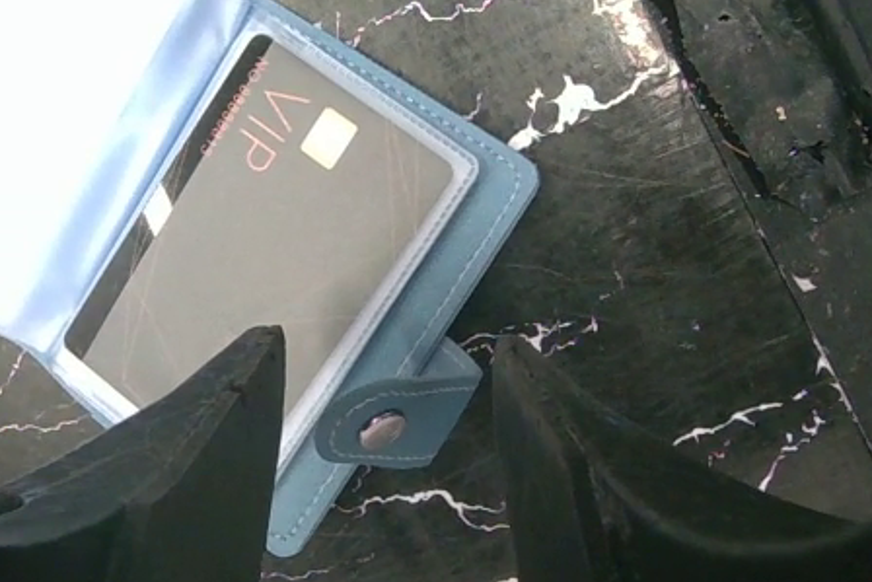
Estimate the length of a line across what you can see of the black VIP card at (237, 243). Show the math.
True span ≈ 5.3 cm
Endpoints: (156, 192), (356, 318)
Span in pixels = √((356 − 156)² + (318 − 192)²) = 236 px
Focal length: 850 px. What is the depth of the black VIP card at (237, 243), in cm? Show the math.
Distance = focal length × true span ÷ span in pixels = 850 × 5.3 ÷ 236 = 19.1 cm
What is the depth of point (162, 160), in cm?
18.8
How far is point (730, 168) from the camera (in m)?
0.187
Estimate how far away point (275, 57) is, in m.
0.182
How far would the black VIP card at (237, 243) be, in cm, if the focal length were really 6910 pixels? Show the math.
Distance = focal length × true span ÷ span in pixels = 6910 × 5.3 ÷ 236 = 155.2 cm
